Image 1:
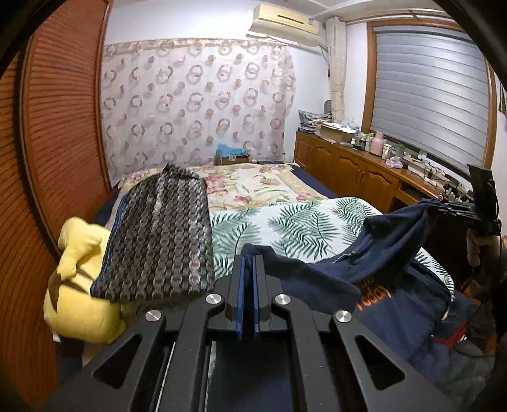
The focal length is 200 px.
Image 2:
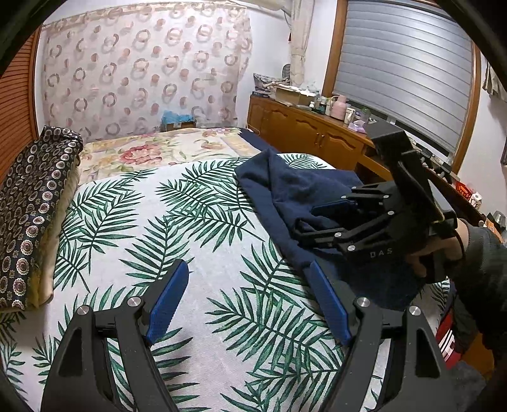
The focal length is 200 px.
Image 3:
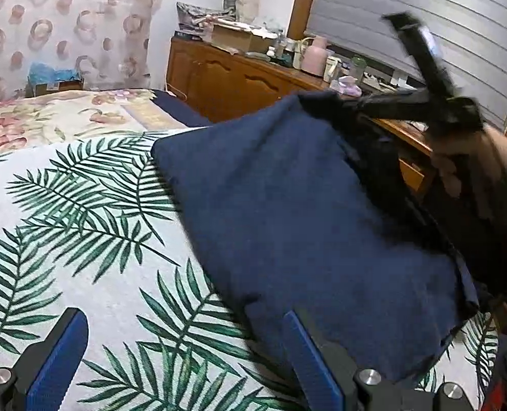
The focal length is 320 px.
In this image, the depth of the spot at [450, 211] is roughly 80cm.
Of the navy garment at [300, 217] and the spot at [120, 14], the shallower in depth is the navy garment at [300, 217].
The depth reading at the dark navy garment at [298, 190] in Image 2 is 26cm.
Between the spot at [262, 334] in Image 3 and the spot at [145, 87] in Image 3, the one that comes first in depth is the spot at [262, 334] in Image 3.
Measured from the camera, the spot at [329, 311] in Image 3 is 20cm away.
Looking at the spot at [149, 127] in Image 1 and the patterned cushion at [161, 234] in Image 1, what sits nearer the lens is the patterned cushion at [161, 234] in Image 1.
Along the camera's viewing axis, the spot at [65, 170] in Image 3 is 27cm out.
